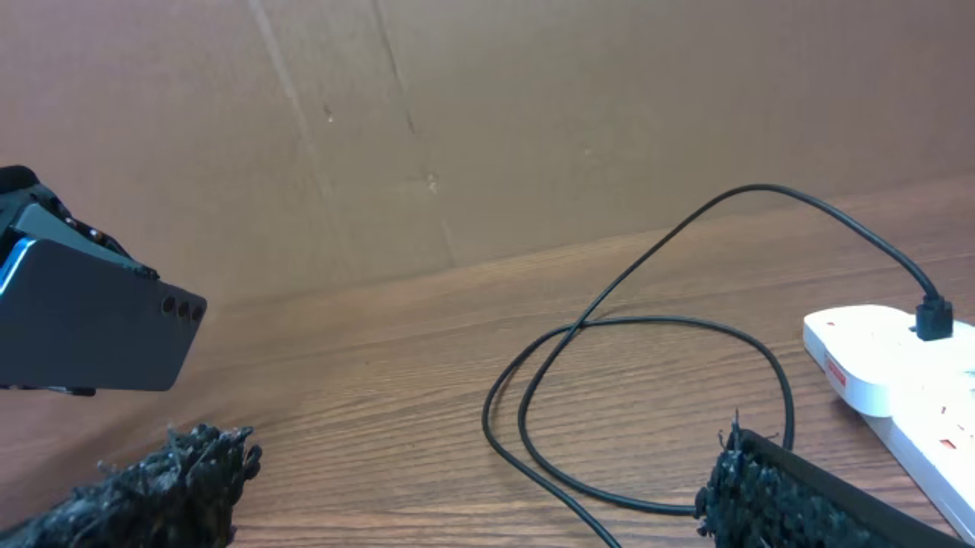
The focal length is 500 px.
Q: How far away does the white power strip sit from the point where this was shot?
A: 10.1 inches
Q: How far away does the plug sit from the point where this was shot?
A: 10.0 inches
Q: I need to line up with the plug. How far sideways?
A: Right: 9.2 inches
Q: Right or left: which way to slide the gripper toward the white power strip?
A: Right
